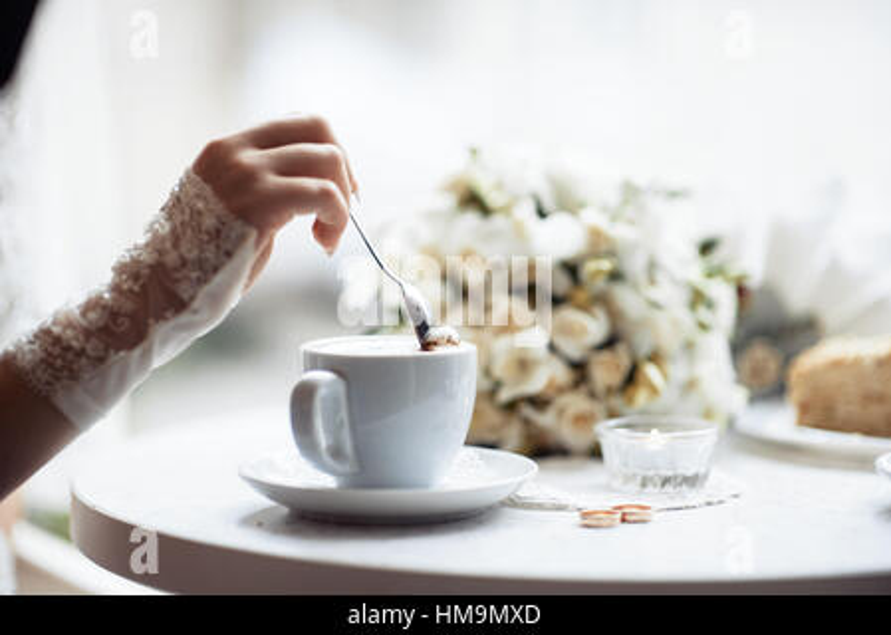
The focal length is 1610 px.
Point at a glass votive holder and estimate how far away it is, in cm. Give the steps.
Location: (657, 453)
Endpoints: (602, 449), (713, 453)
Size in pixels = √((713 - 602)² + (453 - 449)²) = 111 px
Actual size ≈ 6.3 cm
Depth = focal length · actual size / size in pixels = 1610 · 6.3 / 111 = 91.4 cm
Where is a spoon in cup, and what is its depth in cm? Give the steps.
Location: (409, 296)
Endpoints: (350, 207), (441, 344)
Size in pixels = √((441 - 350)² + (344 - 207)²) = 164 px
Actual size ≈ 9.0 cm
Depth = focal length · actual size / size in pixels = 1610 · 9.0 / 164 = 88.4 cm
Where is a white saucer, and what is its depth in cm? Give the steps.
Location: (389, 507)
Endpoints: (258, 491), (536, 471)
Size in pixels = √((536 - 258)² + (491 - 471)²) = 279 px
Actual size ≈ 14.2 cm
Depth = focal length · actual size / size in pixels = 1610 · 14.2 / 279 = 81.9 cm
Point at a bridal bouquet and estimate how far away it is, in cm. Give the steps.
Location: (584, 298)
Endpoints: (397, 227), (743, 389)
Size in pixels = √((743 - 397)² + (389 - 227)²) = 382 px
Actual size ≈ 24.7 cm
Depth = focal length · actual size / size in pixels = 1610 · 24.7 / 382 = 104.1 cm
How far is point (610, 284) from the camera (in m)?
1.046
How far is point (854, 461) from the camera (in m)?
1.021
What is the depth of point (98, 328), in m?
0.845
